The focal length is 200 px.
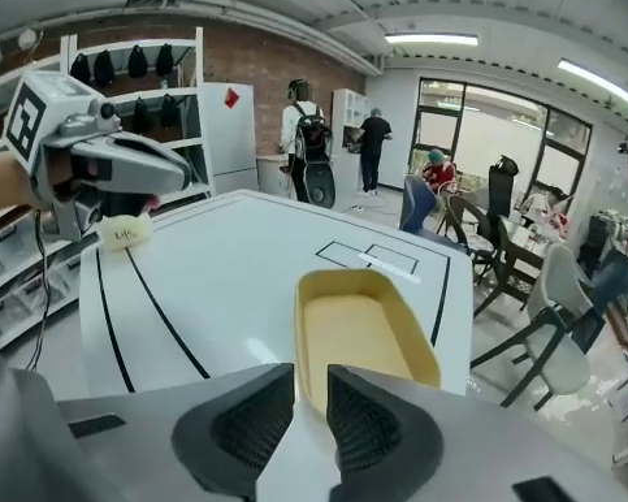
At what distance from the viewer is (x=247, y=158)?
194.4 cm

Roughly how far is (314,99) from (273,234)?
359.8 cm

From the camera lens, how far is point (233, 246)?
38.7 cm

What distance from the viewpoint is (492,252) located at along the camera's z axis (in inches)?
49.99

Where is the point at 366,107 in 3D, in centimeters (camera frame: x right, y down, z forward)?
(105.7, -297.0, 356.5)

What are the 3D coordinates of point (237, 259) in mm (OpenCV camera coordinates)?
(-141, 14, 349)

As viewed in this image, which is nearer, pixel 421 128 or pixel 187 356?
pixel 187 356

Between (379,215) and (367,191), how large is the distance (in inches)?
40.78

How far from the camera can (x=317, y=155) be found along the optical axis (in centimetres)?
175.1

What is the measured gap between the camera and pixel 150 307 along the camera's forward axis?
231mm

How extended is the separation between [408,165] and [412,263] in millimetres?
4712

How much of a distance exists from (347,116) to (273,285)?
4.01m

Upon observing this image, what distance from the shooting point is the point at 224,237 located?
16.52 inches

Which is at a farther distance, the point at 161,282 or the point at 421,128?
the point at 421,128

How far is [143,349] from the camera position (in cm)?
17.6

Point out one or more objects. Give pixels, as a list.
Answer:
- container (364, 332)

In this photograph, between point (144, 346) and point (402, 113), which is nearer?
point (144, 346)

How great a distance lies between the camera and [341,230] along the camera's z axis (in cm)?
45.8
